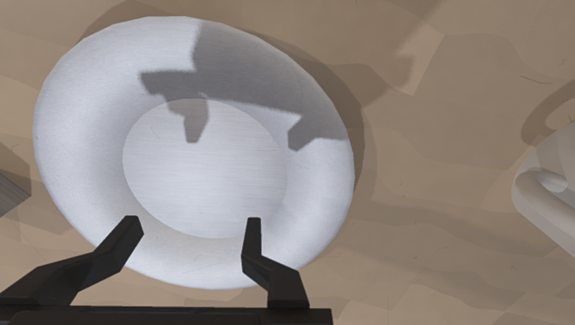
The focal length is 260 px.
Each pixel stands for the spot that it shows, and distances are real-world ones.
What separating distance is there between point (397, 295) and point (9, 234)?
0.310 metres

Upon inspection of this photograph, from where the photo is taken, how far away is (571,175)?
0.141 m

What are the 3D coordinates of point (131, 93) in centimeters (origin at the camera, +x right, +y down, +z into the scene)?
(-8.1, -3.6, 13.8)

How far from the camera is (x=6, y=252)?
0.671 feet

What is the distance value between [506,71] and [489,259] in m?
0.150

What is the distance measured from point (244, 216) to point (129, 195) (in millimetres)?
76

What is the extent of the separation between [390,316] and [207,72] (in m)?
0.259

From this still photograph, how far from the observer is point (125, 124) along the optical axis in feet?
0.491

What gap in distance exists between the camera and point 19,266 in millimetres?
212

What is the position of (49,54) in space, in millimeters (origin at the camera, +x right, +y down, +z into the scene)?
(-123, -56, 137)

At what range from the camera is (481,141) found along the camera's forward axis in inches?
6.36

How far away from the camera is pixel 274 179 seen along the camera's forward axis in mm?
169

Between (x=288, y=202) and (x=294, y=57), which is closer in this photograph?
(x=294, y=57)

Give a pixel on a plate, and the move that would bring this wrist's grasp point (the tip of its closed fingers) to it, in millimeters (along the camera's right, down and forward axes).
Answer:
(192,148), offset (-12, -39, 31)

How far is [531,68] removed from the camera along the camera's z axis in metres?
0.142

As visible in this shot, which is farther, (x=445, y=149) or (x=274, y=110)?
(x=445, y=149)

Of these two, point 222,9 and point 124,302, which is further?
point 124,302

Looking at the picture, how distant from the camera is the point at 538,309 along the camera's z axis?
0.794ft
